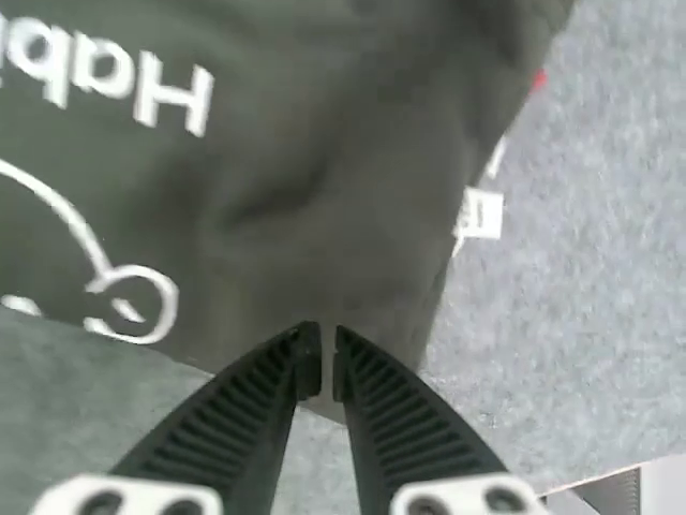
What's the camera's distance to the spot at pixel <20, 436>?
188 millimeters.
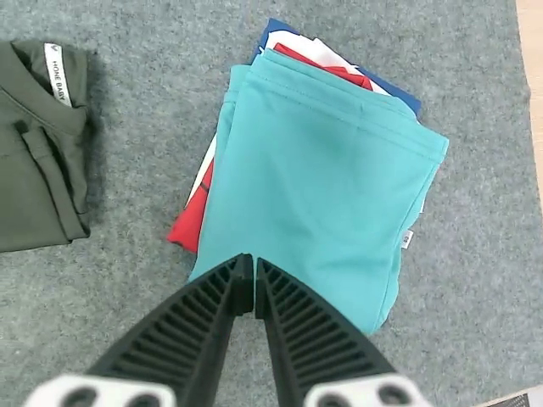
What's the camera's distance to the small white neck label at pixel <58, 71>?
273 millimeters.
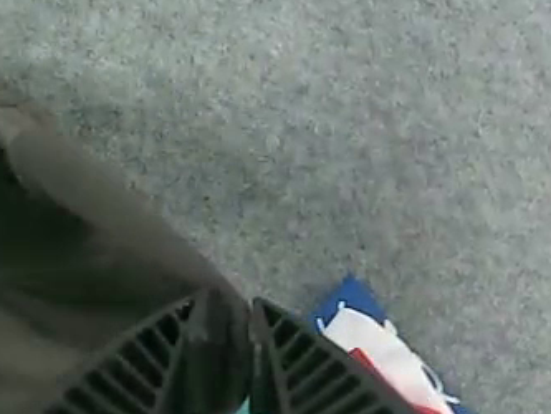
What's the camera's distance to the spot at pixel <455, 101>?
414 millimeters.
